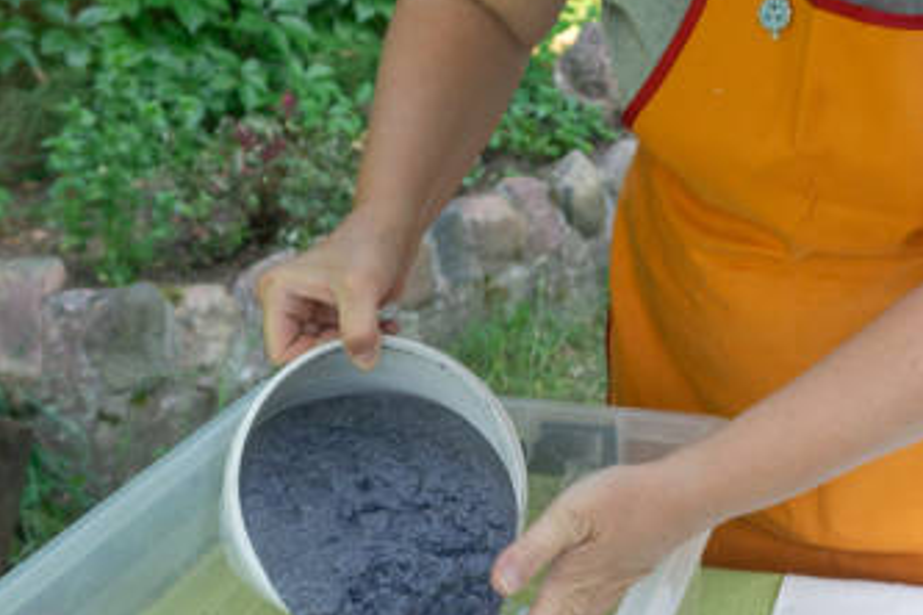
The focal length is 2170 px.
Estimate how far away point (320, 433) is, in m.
1.103
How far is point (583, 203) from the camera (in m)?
2.568
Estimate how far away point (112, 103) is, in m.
2.177
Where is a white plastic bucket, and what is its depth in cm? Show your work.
Location: (350, 383)
Edges: (225, 483), (475, 378)
Apparent size = sqrt((475 - 225)^2 + (483 - 378)^2) = 271 px
Physical size ≈ 13.9 cm
Distance from the camera = focal length * physical size / apparent size = 2170 * 13.9 / 271 = 111.3 cm
